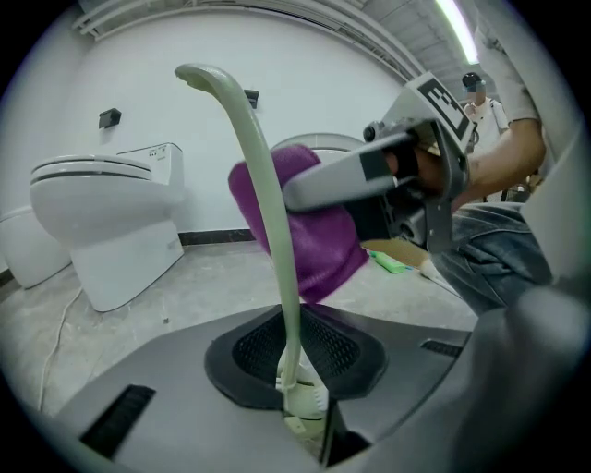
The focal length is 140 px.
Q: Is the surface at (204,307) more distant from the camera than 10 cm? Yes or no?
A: Yes.
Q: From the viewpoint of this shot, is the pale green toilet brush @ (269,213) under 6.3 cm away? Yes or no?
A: No.
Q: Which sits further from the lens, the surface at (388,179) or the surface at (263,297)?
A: surface at (263,297)
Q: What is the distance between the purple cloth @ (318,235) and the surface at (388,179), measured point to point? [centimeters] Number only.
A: 6.4
